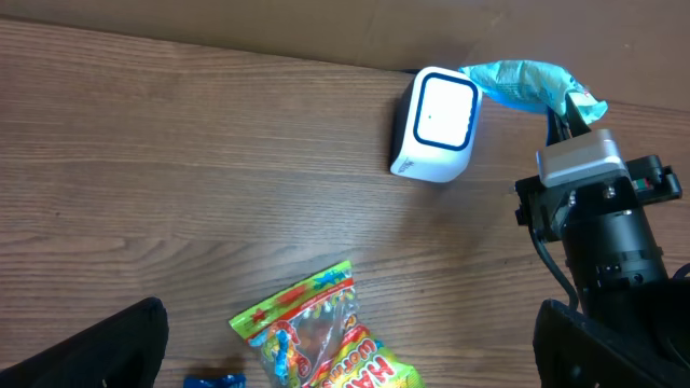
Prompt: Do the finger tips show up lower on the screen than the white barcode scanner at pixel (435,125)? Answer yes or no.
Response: Yes.

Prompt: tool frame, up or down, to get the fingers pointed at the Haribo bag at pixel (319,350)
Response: Down.

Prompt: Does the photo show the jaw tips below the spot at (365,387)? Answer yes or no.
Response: No.

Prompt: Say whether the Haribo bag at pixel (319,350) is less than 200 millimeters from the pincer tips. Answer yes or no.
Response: No.

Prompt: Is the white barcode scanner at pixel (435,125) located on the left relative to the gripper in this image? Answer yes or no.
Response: No.

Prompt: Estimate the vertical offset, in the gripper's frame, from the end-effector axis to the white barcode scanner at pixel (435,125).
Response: Down by 3.7 centimeters.

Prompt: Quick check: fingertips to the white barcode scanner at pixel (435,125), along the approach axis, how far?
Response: 34.0 centimeters.

